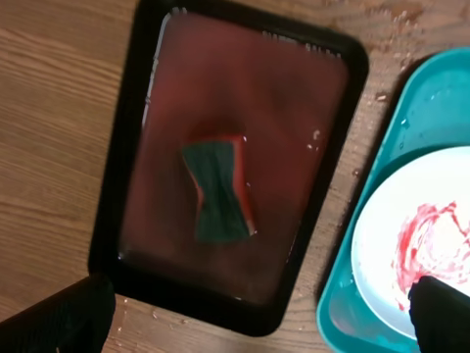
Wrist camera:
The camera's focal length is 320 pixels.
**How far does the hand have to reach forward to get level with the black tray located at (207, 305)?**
Roughly 0.159 m.

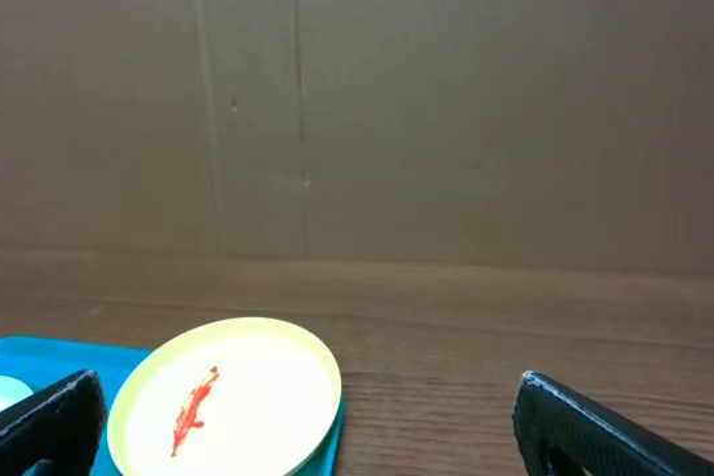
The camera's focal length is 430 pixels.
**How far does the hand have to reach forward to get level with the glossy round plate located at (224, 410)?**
Roughly 0.200 m.

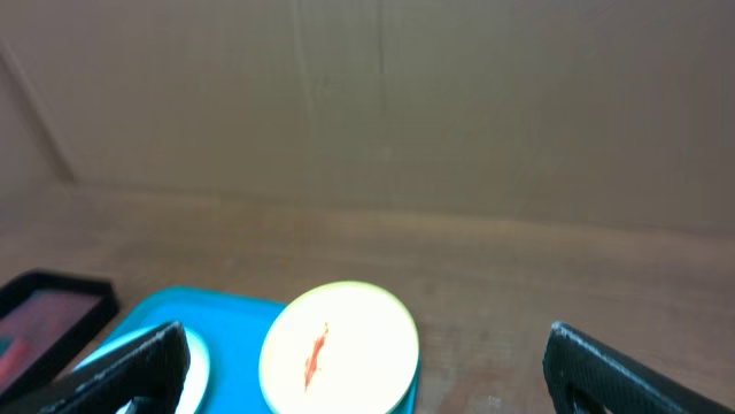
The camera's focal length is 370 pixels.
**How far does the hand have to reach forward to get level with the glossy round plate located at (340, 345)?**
Roughly 0.280 m.

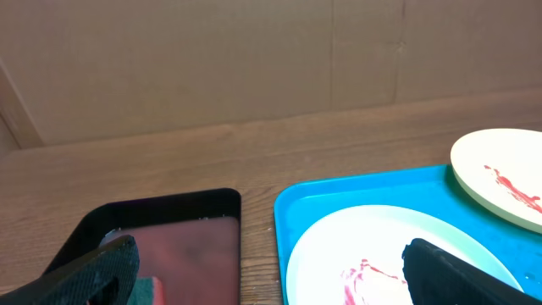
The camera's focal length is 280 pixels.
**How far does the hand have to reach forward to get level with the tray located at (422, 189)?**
Roughly 0.231 m.

